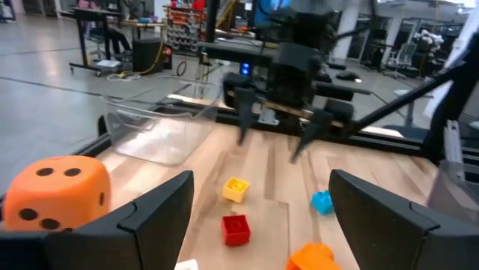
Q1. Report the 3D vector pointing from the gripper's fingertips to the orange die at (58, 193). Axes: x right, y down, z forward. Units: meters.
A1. (-0.199, 0.039, 0.138)

